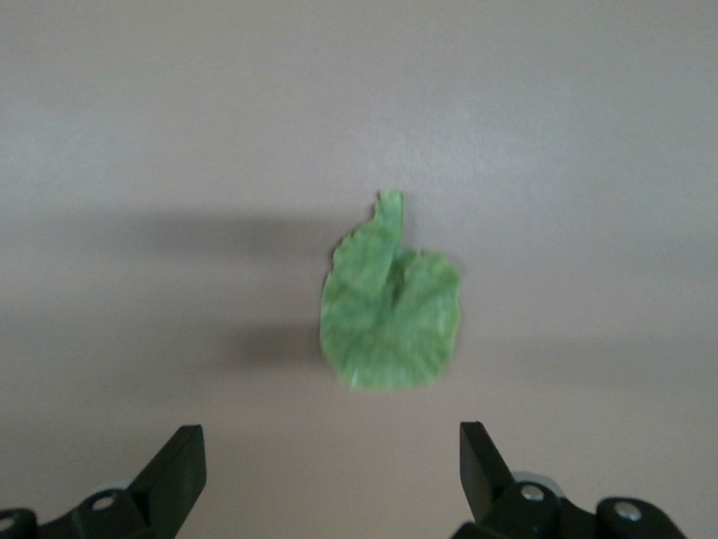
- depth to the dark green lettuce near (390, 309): 0.304 meters
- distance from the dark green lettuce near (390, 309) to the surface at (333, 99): 0.147 meters
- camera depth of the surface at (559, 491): 0.325 meters
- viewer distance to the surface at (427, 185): 0.294 meters
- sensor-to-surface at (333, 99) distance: 0.286 meters
